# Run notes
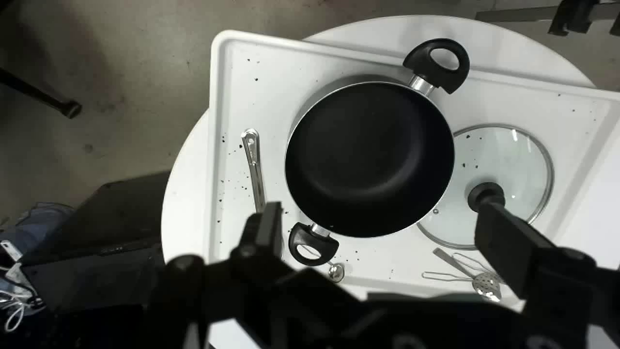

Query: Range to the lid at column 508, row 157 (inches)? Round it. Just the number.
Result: 24
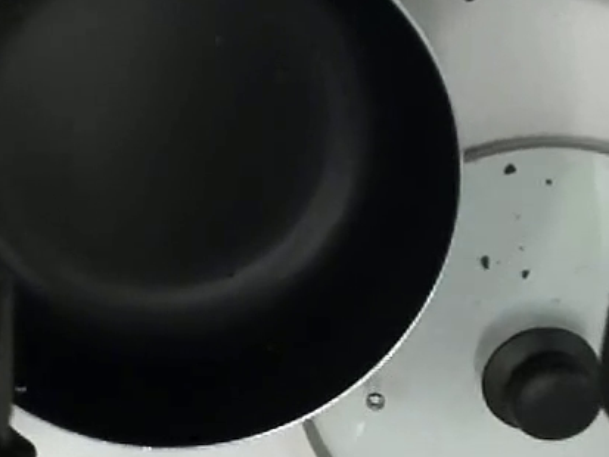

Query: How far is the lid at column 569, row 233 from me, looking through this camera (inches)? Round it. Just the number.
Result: 24
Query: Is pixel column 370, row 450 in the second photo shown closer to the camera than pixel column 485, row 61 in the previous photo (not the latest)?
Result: Nope.
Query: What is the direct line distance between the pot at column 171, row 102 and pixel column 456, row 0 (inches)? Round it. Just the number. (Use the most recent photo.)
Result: 6
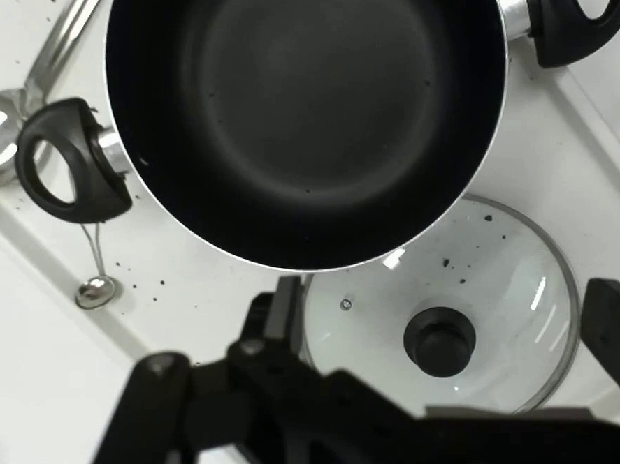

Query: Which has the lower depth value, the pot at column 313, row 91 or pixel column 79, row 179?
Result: pixel column 79, row 179
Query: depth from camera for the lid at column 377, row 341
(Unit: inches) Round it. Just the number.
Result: 19
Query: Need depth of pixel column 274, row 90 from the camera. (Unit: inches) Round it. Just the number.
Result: 17
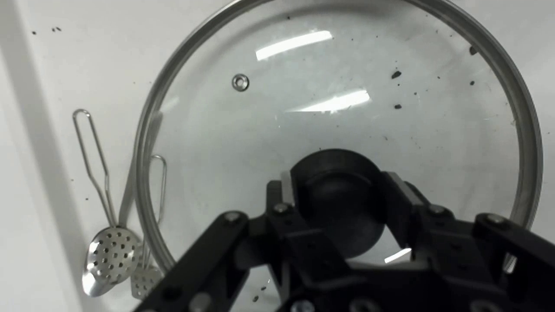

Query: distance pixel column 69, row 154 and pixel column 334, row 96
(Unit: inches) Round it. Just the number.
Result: 9
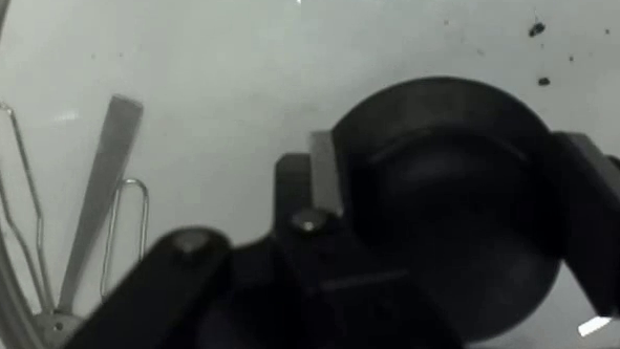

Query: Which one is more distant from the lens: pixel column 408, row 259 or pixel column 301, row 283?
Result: pixel column 408, row 259
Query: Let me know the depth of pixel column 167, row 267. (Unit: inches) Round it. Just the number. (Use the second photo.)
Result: 24
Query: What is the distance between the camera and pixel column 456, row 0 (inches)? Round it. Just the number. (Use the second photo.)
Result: 22
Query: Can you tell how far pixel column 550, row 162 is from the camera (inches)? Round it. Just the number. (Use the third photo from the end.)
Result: 16
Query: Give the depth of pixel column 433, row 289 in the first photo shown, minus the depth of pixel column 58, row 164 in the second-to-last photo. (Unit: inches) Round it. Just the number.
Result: 18
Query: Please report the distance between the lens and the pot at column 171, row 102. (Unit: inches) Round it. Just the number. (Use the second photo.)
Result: 22
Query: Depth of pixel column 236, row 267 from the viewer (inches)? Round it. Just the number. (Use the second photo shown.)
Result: 24
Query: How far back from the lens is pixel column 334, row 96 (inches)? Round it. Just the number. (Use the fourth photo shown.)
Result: 10
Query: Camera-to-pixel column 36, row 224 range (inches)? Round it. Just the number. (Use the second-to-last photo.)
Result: 12
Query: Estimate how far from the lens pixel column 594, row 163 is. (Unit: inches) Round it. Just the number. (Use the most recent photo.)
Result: 6
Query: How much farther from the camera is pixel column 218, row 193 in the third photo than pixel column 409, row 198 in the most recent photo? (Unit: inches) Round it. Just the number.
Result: 11
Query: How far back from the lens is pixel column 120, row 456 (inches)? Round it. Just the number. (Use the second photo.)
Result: 25
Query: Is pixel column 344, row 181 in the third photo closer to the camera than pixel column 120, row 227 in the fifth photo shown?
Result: Nope.
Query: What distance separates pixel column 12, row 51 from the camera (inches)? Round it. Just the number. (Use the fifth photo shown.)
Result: 14
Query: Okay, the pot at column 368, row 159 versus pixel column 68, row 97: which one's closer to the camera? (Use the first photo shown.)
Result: pot at column 368, row 159
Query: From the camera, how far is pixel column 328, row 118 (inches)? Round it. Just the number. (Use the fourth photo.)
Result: 10
